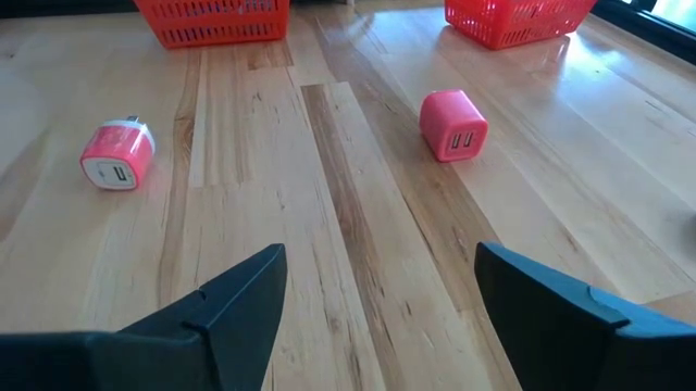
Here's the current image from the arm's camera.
Prompt: If the pink cube charger slides right in the image, does the sideways gap between it and the pink-and-white adapter get smaller?
A. no
B. yes
Response: A

Prompt: I want a half-size crop that excludes the pink cube charger. Which half do I discard, right or left?
A. left
B. right
Response: B

Prompt: Which way, left or right, should a helper shove the pink-and-white adapter, as seen by the camera, so the gap between it and the gripper shrinks?
A. right
B. left
Response: A

